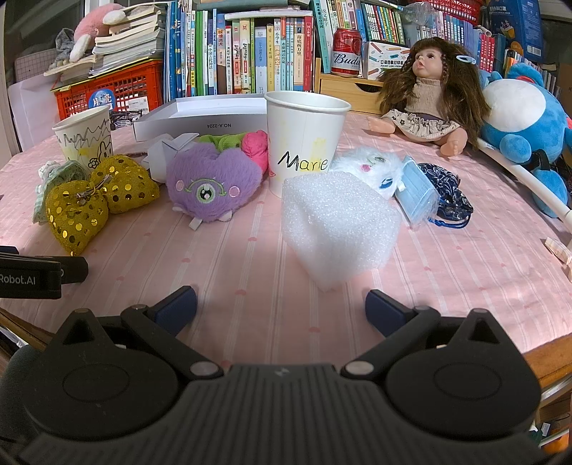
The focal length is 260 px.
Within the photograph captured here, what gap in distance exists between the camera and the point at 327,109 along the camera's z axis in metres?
0.183

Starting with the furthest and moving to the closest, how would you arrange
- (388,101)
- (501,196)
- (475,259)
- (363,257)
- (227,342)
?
(388,101) → (501,196) → (475,259) → (363,257) → (227,342)

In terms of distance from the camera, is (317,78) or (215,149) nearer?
(215,149)

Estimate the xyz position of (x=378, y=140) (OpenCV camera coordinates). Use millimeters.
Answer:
(156, -142, 399)

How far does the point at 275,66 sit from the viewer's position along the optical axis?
1.821 feet

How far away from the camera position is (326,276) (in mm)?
153

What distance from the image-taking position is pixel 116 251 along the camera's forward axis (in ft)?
0.589

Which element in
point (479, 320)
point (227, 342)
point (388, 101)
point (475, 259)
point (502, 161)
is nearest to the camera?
point (479, 320)

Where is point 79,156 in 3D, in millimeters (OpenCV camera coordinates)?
(-222, -78, 222)

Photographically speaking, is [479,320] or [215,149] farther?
[215,149]

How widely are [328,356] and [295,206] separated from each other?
91mm

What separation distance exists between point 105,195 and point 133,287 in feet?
0.320

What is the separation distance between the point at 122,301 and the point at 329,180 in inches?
6.22

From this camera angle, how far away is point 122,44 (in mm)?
439

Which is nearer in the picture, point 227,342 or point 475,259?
point 227,342

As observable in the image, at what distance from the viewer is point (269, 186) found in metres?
0.260

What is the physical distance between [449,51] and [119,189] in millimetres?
552

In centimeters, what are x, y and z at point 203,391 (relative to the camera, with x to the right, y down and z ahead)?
(-1.7, 3.5, 4.7)

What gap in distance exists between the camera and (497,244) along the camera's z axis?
197 mm

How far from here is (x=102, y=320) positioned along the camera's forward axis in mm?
74

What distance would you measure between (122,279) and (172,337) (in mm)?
119

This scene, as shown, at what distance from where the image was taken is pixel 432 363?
5.2 centimetres

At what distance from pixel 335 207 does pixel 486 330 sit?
103 millimetres
